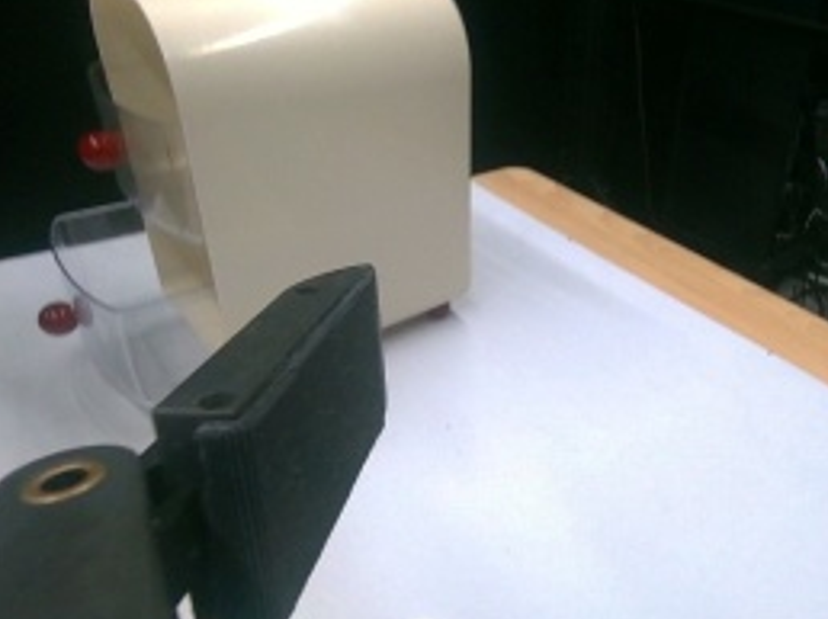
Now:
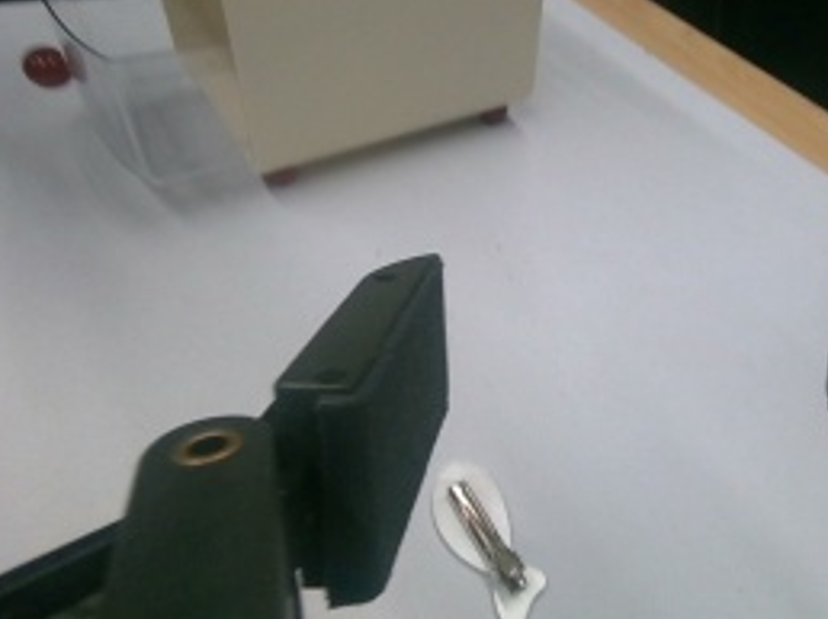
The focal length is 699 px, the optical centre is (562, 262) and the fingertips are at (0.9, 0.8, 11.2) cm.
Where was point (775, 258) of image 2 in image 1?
[687, 406]
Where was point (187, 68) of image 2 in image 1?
[171, 300]
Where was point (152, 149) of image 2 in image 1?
[143, 373]
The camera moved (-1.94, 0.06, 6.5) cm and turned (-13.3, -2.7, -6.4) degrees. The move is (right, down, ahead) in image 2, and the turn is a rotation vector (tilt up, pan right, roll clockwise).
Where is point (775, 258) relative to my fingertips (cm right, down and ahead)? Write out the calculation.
Same point in image 1: (687, 406)
Lens distortion: small
Without the rotation = (687, 406) rotated by (13.3, 2.7, 6.4) degrees = (710, 257)
Shift in x = 710 - 775 = -65 px
Pixels from centre = 710 - 562 = 148 px
Depth = (focal length * move right - pixels from centre * move ahead) / shift = (699 * (-1.94) - 148 * 6.5) / (-65) = (-1356.06 - 962) / (-65) = -2318.06 / (-65) = 35.7 cm
Right of the camera = (x - centre x) * depth / focal length = (775 - 562) * 35.7 / 699 = 10.9 cm
Down from the camera = (y - centre y) * depth / focal length = (258 - 262) * 35.7 / 699 = -0.2 cm
From the fingertips = (right, down, depth) - fingertips = (10.9, -0.2, 35.7) - (0.9, 0.8, 11.2) = (10.0, -1.0, 24.5) cm
Would closing now pinch that exact spot? no
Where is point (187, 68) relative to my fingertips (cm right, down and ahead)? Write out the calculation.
Same point in image 1: (171, 300)
Lens distortion: small, but there's too little parallax to triangulate reliably
Depth by eye ~ 27.0 cm
Right of the camera = (x - centre x) * depth / focal length = (187 - 562) * 27.0 / 699 = -14.5 cm
Down from the camera = (y - centre y) * depth / focal length = (68 - 262) * 27.0 / 699 = -7.5 cm
From the fingertips = (right, down, depth) - fingertips = (-14.5, -7.5, 27.0) - (0.9, 0.8, 11.2) = (-15.4, -8.3, 15.8) cm
Would closing now pinch that exact spot? no
